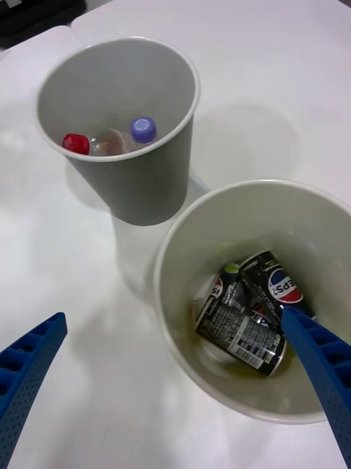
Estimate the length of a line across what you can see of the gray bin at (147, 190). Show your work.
Real span ≈ 23.6 cm
Edge pixels: (76, 53), (187, 180)
Span in pixels = √((187 - 76)² + (180 - 53)²) = 169 px
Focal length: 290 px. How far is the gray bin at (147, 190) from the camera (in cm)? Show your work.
Distance from the camera = focal length · real span / span in pixels = 290 · 23.6 / 169 = 40.5 cm
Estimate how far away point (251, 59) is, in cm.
67.2
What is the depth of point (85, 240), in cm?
52.6
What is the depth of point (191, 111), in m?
0.334
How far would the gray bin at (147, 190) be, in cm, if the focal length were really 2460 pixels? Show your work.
Distance from the camera = focal length · real span / span in pixels = 2460 · 23.6 / 169 = 343.5 cm
